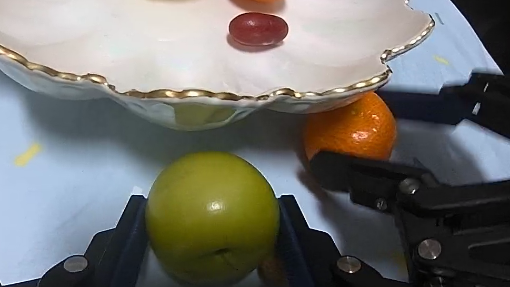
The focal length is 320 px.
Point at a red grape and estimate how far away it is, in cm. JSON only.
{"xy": [258, 29], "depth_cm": 16.4}
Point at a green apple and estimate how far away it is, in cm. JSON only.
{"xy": [212, 221], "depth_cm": 9.2}
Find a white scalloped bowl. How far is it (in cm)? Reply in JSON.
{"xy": [162, 92], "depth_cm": 8.2}
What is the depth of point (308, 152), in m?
0.147
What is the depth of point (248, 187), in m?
0.100
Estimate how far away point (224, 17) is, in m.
0.187
